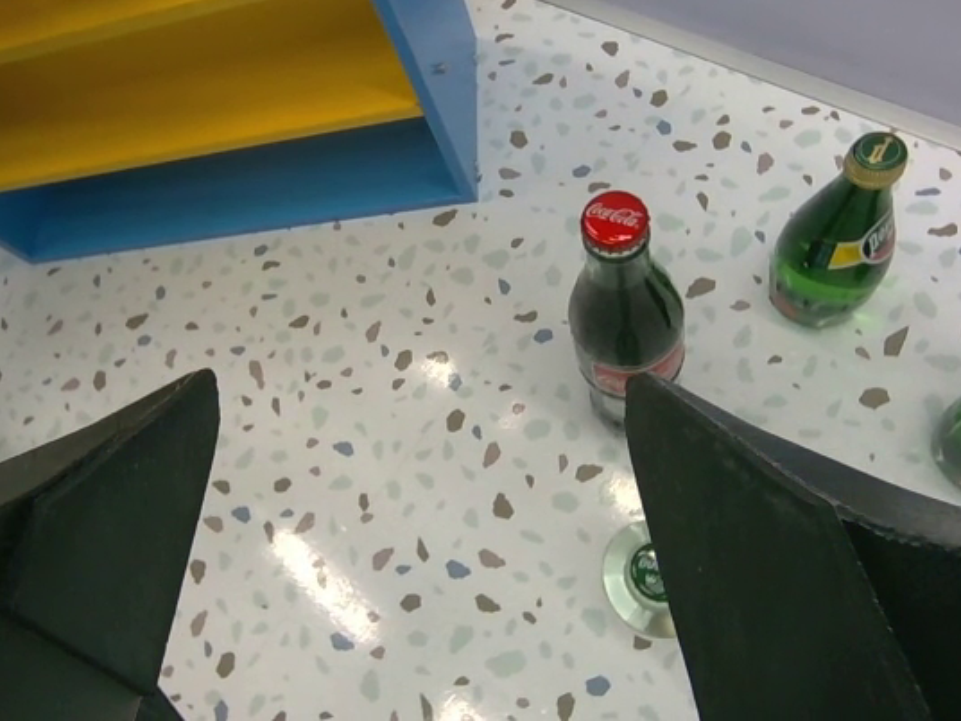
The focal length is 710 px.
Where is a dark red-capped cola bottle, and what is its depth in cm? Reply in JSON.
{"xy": [624, 309], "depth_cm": 33.7}
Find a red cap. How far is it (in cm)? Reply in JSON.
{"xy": [614, 223], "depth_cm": 28.5}
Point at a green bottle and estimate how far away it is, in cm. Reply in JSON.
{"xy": [836, 244], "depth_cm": 41.9}
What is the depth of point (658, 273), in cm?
33.5
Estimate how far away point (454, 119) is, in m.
0.583
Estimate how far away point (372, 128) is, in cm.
70.9
